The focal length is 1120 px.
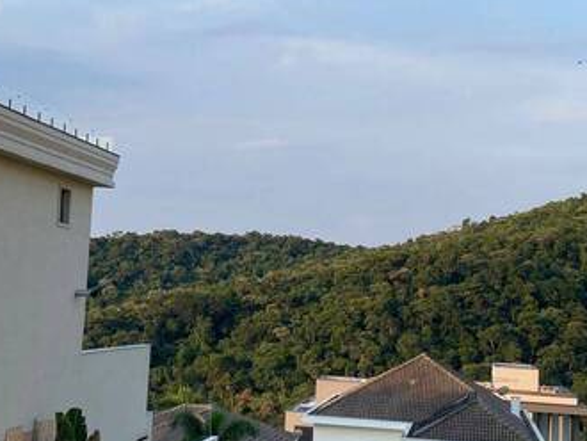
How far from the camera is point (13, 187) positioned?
21734 mm

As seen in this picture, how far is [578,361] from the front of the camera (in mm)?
51805

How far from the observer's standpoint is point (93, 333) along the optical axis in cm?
5576

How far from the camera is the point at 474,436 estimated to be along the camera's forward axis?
114 ft

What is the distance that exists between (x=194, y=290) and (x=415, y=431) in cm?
2720

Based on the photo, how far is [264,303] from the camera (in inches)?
2401

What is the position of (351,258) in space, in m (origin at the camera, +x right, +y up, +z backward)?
(3.59, -2.37, -70.14)

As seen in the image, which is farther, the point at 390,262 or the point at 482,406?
the point at 390,262

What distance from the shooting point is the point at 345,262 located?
68447 mm

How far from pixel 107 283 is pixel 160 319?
1439cm

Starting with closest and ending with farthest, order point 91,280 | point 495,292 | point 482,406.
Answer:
1. point 482,406
2. point 495,292
3. point 91,280

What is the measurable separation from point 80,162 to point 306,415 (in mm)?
16706

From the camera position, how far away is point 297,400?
57.4m

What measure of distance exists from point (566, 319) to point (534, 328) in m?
1.60

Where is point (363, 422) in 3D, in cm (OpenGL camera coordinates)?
(218, -630, -3550)

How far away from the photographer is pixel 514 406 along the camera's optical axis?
42.1m

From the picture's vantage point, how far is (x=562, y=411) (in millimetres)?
44588

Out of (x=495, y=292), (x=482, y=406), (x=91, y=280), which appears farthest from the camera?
(x=91, y=280)

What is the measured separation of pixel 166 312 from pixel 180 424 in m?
23.3

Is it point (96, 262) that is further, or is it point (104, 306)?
point (96, 262)

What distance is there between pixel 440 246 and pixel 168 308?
1574 centimetres

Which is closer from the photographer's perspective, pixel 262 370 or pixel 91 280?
pixel 262 370

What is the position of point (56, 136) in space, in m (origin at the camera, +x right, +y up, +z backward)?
(-4.79, 1.70, -22.37)
